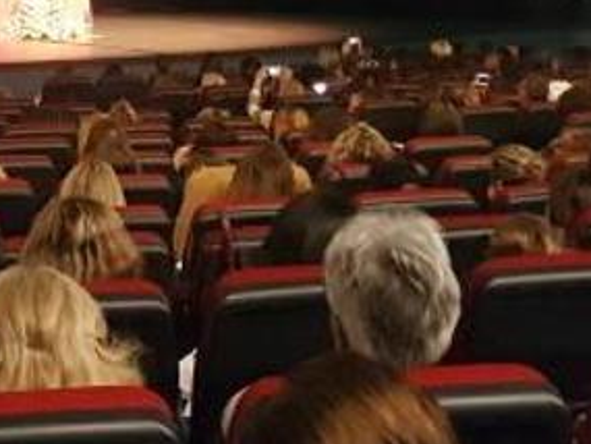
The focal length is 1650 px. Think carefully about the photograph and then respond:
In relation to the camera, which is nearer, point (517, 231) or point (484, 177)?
point (517, 231)

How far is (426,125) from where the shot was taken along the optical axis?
26.5 ft

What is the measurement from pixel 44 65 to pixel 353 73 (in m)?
3.86

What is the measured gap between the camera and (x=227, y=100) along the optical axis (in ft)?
35.5

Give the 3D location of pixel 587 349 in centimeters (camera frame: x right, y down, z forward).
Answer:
(59, 26, 339)

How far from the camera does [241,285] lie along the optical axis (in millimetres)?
3313

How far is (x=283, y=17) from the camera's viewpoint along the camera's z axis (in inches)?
856

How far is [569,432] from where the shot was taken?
2324 mm

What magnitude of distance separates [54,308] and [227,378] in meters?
0.69

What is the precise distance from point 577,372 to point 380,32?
16.0 meters

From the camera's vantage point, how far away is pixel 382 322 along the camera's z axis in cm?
282

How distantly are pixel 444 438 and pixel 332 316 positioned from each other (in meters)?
1.31

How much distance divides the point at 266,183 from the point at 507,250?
1.57 metres

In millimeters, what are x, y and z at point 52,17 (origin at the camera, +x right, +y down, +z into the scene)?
(-2610, -2194, 17564)

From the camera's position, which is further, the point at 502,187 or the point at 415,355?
the point at 502,187

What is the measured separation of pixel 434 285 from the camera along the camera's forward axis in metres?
2.81

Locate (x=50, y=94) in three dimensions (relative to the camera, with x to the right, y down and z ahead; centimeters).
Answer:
(-174, -91, 1166)

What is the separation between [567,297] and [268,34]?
15.6 metres

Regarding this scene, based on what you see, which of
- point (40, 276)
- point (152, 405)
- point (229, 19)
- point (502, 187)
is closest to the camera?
point (152, 405)

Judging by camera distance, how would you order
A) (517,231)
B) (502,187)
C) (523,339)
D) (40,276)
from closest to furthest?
(40,276) → (523,339) → (517,231) → (502,187)

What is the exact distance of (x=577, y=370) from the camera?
3426mm

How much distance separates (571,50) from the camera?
1826 centimetres
